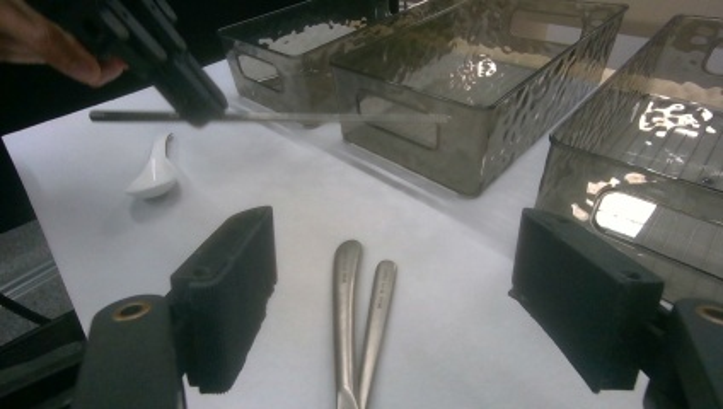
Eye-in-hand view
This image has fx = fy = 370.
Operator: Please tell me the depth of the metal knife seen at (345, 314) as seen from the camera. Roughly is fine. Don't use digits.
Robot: Twenty-two centimetres.
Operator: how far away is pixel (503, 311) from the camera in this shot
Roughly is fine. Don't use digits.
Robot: Twenty-one centimetres.
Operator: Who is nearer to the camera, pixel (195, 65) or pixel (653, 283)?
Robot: Pixel (653, 283).
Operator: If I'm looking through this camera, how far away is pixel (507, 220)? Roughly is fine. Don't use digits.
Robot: Twenty-six centimetres.
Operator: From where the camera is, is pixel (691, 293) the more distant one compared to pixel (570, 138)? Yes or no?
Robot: No.
